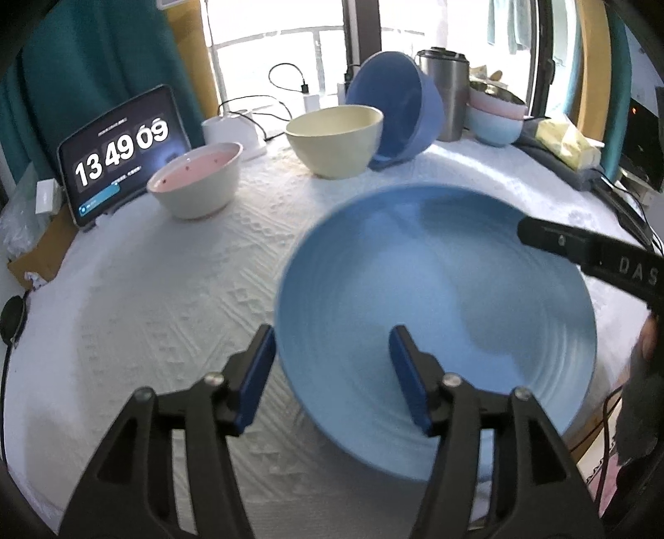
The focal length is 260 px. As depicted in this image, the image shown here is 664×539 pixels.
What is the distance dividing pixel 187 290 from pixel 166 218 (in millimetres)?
143

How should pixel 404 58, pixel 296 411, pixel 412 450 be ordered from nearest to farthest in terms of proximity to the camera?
pixel 412 450, pixel 296 411, pixel 404 58

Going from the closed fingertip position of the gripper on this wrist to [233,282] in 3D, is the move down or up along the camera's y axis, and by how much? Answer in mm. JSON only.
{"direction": "up", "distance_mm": 23}

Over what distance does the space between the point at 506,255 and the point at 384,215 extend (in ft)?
0.33

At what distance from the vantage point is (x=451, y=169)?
0.30 metres

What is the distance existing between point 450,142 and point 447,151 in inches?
1.83

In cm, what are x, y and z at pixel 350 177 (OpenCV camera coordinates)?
(2.4, -10.8, 29.2)

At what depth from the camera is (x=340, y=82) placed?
0.37m

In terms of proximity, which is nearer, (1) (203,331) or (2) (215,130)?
(1) (203,331)

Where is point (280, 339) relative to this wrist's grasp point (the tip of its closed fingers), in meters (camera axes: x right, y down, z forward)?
(-0.021, -0.003, -0.024)

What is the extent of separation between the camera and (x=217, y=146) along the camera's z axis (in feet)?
0.92

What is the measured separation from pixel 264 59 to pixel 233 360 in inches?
81.08

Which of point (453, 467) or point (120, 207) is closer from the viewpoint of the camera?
point (453, 467)

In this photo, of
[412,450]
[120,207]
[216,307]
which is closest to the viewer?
[412,450]

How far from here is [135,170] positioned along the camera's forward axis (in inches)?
12.07

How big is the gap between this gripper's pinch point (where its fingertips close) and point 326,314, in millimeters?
10

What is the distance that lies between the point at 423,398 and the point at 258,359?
6.2 cm

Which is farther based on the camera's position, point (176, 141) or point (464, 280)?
point (176, 141)

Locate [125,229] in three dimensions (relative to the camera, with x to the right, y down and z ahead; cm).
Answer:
(-28.5, -5.4, 26.8)

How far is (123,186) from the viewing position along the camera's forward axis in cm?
30.1

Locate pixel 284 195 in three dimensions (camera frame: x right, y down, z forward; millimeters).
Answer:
(-51, -82, 278)

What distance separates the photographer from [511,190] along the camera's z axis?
258mm

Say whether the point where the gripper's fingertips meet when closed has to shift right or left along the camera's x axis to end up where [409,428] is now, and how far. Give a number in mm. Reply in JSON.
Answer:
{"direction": "right", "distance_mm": 37}

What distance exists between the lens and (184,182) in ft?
0.93

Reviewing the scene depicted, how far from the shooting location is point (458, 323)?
14.3cm

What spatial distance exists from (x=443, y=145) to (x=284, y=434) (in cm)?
43.4

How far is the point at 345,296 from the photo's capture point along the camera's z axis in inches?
5.70
